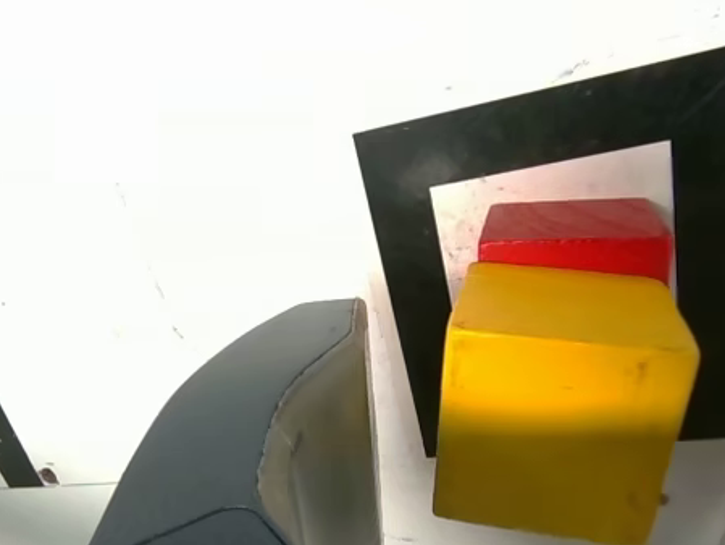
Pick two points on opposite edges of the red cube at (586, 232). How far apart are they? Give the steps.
True size ~ 4.3 cm
Endpoints: (486, 221), (672, 243)
Size in the image = sqrt((672 - 486)**2 + (243 - 221)**2) = 187 px
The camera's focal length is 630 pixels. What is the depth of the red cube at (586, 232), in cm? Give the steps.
Depth = focal length * true size / size in the image = 630 * 4.3 / 187 = 14.5 cm
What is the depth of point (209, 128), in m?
0.183
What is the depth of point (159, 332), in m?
0.219
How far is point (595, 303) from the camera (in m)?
0.117
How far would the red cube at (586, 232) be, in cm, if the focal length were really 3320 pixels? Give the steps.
Depth = focal length * true size / size in the image = 3320 * 4.3 / 187 = 76.3 cm
